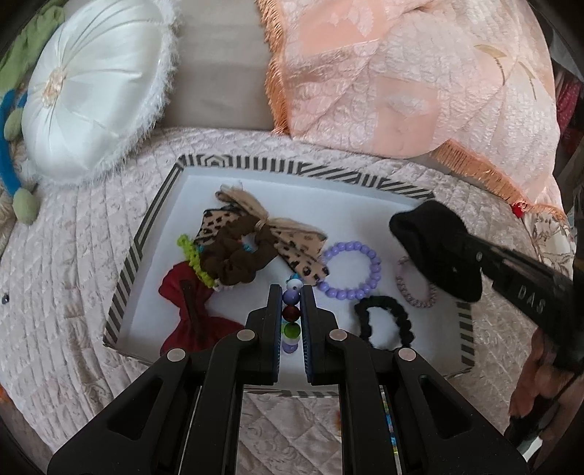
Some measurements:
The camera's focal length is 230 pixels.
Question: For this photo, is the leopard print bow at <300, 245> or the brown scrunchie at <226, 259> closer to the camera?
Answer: The brown scrunchie

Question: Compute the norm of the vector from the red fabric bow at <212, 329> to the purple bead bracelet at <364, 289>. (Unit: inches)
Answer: 5.5 inches

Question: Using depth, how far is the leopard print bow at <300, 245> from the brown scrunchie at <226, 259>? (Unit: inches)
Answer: 2.6 inches

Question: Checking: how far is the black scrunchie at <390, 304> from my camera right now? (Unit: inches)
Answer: 7.6 inches

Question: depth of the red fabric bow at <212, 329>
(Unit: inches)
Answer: 6.4 inches

